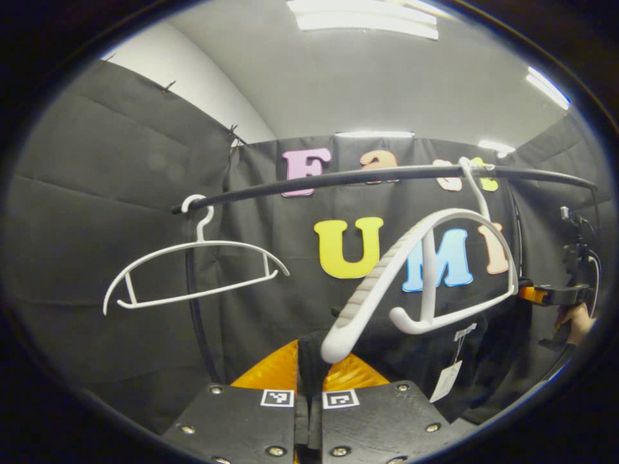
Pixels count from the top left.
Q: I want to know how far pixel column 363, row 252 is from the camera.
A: 94.8 cm.
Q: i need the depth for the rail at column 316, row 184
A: 27.4 cm.
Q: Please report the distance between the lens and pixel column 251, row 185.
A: 117.0 cm.
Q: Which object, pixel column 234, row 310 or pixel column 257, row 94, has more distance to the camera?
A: Pixel column 257, row 94.
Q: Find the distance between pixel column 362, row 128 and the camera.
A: 249.7 cm.
